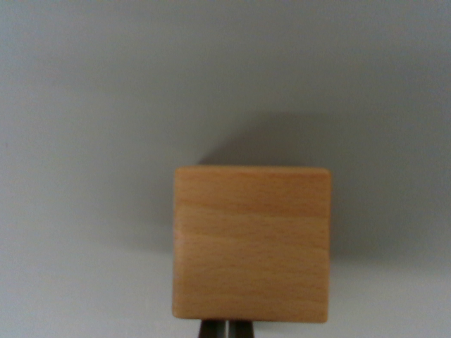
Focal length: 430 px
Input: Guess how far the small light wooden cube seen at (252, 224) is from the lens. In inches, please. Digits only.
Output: 4.7
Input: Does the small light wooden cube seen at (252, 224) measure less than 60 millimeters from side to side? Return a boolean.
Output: True
